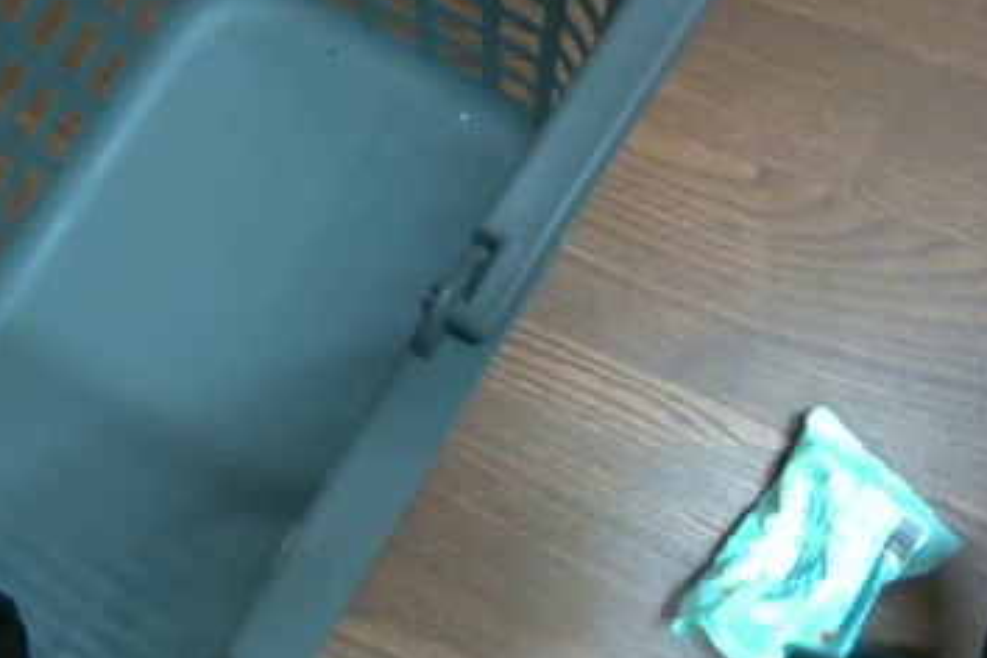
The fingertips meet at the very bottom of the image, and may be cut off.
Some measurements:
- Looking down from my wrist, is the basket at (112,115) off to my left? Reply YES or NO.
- YES
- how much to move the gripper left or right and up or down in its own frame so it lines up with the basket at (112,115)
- left: 193 millimeters / down: 35 millimeters
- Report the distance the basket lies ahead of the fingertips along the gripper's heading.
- 395 millimeters
